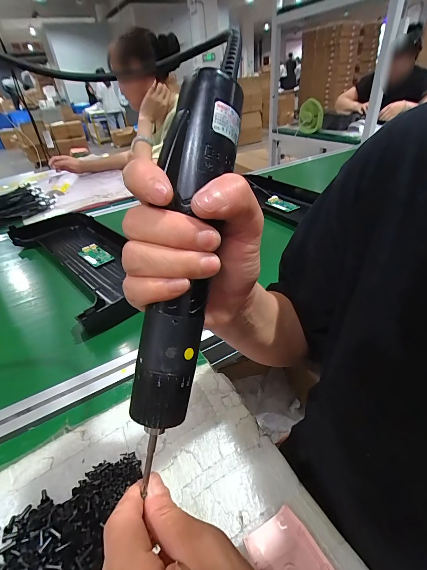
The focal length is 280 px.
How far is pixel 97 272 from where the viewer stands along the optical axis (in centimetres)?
60.0

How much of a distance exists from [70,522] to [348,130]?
2022 mm

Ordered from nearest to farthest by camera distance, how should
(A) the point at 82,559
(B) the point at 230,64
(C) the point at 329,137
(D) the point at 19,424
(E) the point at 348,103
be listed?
(B) the point at 230,64
(A) the point at 82,559
(D) the point at 19,424
(C) the point at 329,137
(E) the point at 348,103

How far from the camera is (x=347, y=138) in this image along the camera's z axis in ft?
5.52

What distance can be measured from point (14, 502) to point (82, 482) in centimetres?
6.2

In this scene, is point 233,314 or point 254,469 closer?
point 233,314

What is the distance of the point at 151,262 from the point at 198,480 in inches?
9.30

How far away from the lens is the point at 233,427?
0.31 m

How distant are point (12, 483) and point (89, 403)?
0.325 ft

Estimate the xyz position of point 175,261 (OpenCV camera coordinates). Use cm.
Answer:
(-1.9, -1.1, 13.9)

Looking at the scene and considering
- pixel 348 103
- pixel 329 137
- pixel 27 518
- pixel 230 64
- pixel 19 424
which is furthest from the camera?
pixel 348 103

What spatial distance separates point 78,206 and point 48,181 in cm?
34.5

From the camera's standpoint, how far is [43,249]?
70.7 centimetres

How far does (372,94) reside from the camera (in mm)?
1361

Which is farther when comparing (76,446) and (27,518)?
(76,446)

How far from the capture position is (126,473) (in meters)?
0.27

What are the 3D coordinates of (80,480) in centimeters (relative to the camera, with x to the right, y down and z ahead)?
(-12.9, 19.0, 27.5)

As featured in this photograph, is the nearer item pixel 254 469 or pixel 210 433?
pixel 254 469

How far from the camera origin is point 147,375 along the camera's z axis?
0.15 m

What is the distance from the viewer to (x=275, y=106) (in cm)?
204.0

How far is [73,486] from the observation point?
0.27m

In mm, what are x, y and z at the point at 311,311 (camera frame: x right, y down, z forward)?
(97, 26, 282)

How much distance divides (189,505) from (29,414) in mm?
230
